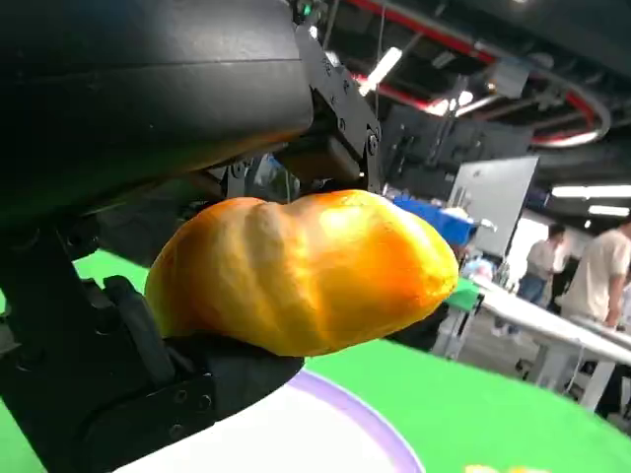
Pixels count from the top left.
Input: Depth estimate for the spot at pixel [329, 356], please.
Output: About 45.6cm.
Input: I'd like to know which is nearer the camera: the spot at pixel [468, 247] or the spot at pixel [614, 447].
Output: The spot at pixel [614, 447] is the nearer one.
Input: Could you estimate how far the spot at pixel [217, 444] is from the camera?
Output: I'd say 24.1cm.
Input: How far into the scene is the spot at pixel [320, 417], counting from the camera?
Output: It's 30.6cm away.
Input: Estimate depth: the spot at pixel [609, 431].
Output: I'd say 53.0cm.
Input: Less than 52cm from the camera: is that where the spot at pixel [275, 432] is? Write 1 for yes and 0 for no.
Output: 1
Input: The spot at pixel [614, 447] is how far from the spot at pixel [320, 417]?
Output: Estimated: 41.6cm.
